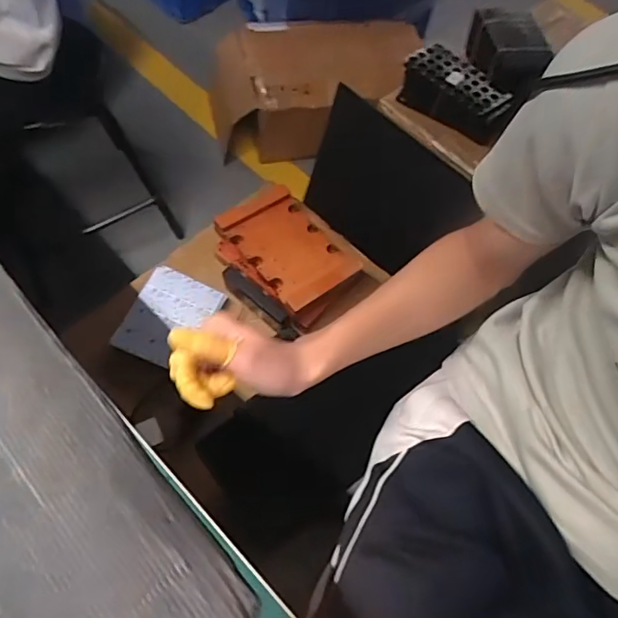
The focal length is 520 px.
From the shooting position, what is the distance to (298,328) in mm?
980

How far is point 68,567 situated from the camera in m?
0.319

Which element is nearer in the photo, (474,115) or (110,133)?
(474,115)

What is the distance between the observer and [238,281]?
98.4cm

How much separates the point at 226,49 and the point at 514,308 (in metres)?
1.196

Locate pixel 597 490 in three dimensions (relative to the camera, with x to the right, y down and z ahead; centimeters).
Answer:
(24.5, 15.5, 44.5)

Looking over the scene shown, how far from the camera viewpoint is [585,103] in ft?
0.940

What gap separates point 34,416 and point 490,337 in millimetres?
413

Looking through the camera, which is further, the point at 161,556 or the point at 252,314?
the point at 252,314

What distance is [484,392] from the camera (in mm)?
504

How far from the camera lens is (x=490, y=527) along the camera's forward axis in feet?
1.498

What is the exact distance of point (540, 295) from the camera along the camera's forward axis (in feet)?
1.689

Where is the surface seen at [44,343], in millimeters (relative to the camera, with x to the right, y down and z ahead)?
(-193, 26, 382)

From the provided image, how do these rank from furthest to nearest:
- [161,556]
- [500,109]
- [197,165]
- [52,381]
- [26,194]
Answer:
[197,165]
[26,194]
[500,109]
[52,381]
[161,556]

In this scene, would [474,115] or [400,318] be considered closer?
[400,318]

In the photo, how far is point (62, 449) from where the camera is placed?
0.350 m

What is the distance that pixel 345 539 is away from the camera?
47.9 centimetres

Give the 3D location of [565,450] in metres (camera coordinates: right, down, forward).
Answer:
(0.225, 0.124, 0.458)

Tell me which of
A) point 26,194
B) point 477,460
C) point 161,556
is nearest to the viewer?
point 161,556

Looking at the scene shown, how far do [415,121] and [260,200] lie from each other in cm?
34.7

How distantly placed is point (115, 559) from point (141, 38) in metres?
1.689

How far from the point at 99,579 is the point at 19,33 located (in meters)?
0.774

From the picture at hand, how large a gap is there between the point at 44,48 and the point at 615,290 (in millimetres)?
850
